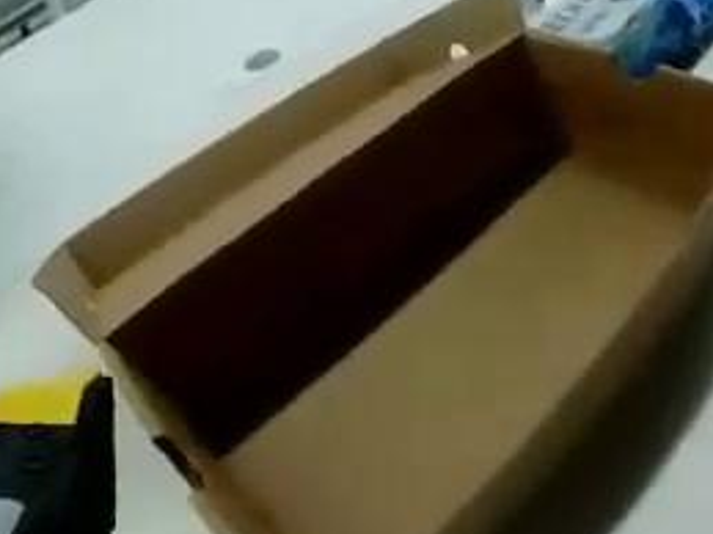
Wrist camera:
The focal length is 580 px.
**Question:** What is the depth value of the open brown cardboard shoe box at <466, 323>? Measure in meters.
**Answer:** 0.303 meters.

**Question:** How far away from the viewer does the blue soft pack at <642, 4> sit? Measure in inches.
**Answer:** 13.5 inches.

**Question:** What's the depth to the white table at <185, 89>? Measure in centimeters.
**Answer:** 56.3 centimeters.

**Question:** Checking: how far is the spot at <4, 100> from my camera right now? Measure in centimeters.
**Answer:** 69.5 centimeters.

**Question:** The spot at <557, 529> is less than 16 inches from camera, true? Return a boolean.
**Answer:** True

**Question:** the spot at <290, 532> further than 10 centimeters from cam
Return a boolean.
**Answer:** True

